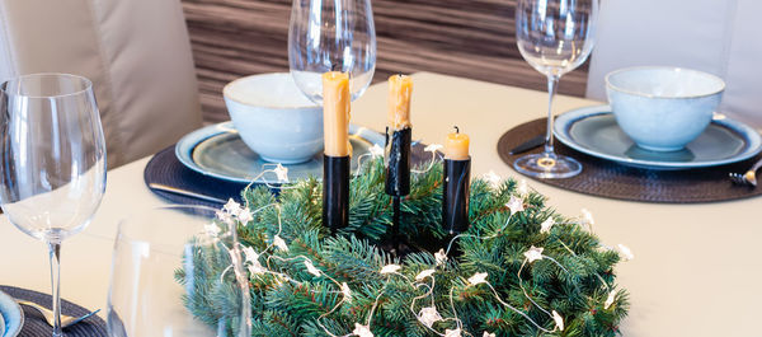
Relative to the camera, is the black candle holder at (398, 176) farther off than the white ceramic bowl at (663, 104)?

No.

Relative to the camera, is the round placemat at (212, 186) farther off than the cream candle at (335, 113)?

Yes.

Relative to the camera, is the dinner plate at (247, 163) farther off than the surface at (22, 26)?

No.

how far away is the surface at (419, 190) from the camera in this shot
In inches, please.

Approximately 57 inches.

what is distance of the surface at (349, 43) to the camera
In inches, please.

Close to 67 inches.

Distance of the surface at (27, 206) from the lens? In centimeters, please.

The camera is 130 centimeters from the surface at (27, 206).

